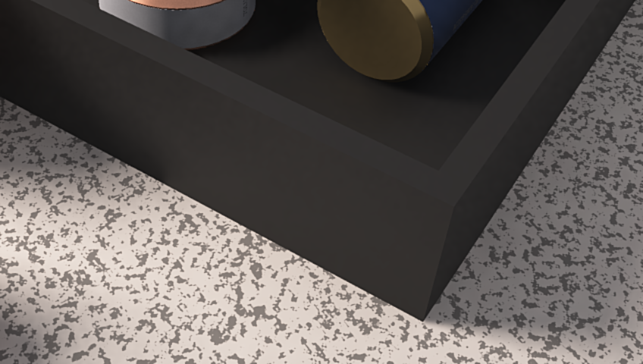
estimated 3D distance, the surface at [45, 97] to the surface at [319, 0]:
6 inches.
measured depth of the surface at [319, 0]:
20 inches.
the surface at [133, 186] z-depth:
18 inches.
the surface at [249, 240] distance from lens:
17 inches.
